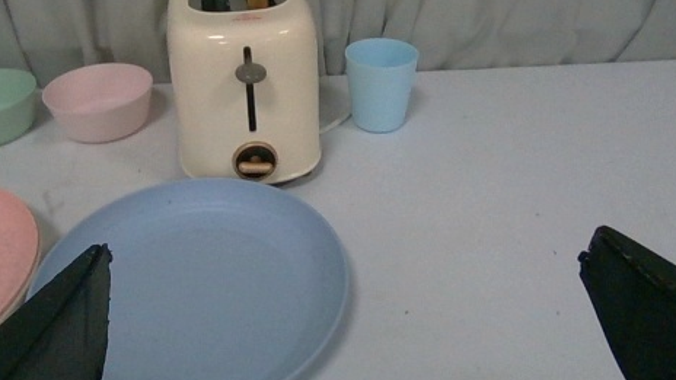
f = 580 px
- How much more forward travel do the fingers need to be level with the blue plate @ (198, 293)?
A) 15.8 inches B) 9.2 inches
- B
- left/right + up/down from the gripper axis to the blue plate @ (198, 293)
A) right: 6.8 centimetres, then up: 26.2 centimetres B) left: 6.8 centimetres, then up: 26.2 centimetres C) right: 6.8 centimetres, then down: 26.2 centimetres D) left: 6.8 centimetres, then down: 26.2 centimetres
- D
